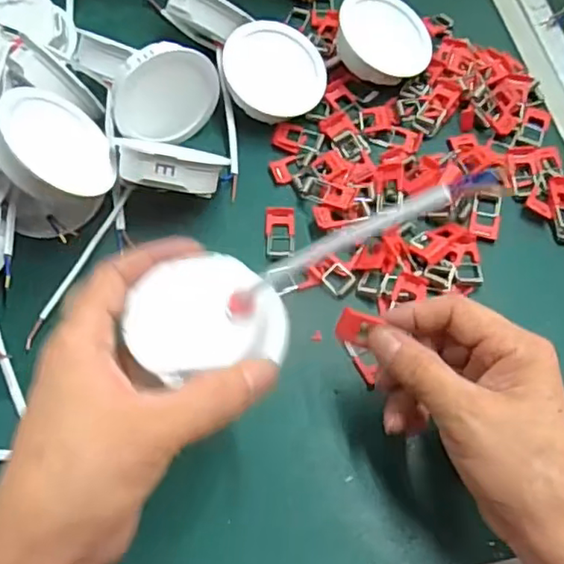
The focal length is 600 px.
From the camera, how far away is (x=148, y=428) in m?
0.211

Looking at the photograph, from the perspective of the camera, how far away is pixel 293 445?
334 millimetres

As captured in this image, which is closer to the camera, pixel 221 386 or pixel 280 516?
pixel 221 386

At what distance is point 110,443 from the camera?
20.6cm

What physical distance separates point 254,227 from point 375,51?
15.4cm

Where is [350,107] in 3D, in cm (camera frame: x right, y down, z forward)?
(4.9, -12.5, 42.9)

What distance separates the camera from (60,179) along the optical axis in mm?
334

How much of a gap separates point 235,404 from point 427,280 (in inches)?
7.05

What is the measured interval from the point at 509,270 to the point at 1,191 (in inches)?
12.39

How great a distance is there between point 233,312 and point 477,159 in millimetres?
226

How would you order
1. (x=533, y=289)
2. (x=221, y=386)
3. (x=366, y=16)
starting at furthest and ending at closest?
1. (x=366, y=16)
2. (x=533, y=289)
3. (x=221, y=386)

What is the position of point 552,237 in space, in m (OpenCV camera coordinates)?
(0.175, -0.029, 0.388)

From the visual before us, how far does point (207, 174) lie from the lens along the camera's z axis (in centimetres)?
36.5

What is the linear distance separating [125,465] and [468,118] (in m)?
0.334

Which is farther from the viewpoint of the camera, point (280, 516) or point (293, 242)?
point (293, 242)

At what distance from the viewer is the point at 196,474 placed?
1.054 ft

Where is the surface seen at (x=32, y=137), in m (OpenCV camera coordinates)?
(-0.138, -0.080, 0.331)

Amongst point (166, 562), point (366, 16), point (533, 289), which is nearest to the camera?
point (166, 562)

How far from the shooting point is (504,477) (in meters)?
0.246

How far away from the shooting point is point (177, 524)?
310 millimetres

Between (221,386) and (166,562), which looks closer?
(221,386)

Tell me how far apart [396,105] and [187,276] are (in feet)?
0.787

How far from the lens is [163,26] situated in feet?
1.528
